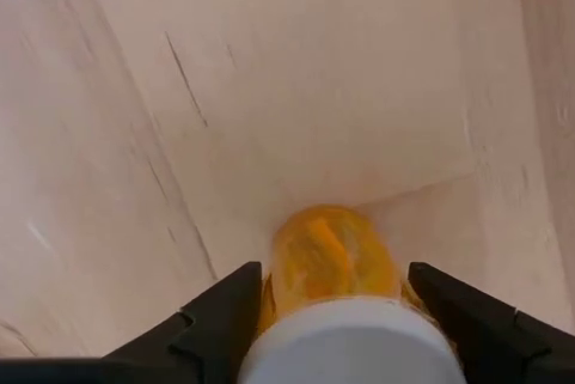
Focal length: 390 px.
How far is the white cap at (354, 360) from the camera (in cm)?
7.0
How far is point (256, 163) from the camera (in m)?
0.122
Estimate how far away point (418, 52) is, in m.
0.112
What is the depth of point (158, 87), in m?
0.113
